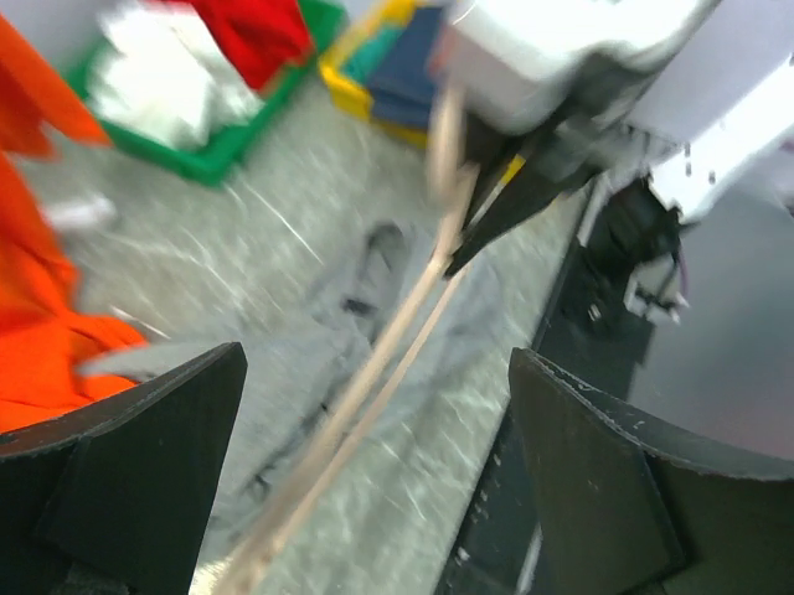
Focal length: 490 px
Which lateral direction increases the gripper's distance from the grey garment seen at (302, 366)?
Right.
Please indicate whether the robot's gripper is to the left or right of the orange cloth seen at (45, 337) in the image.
Right.
